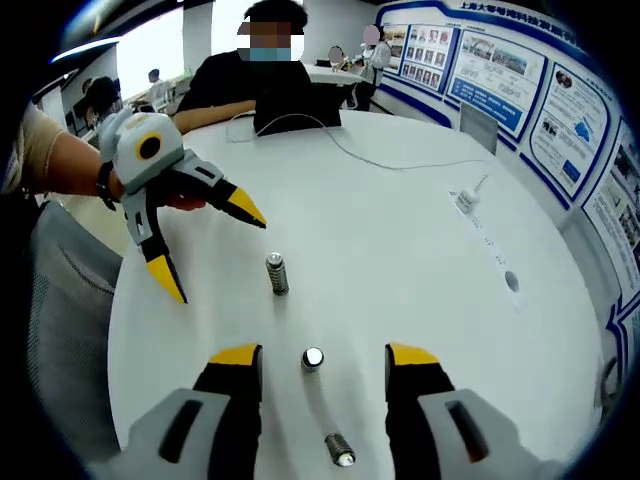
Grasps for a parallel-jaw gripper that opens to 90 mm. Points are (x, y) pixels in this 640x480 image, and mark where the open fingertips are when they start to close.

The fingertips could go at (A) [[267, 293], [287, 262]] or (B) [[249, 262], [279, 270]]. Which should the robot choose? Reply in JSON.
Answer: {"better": "A", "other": "finger_hits_object"}

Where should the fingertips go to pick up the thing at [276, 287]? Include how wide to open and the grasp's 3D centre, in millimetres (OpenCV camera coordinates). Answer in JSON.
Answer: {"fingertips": [[259, 281], [297, 274]], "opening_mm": 37, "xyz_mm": [-43, 30, 195]}

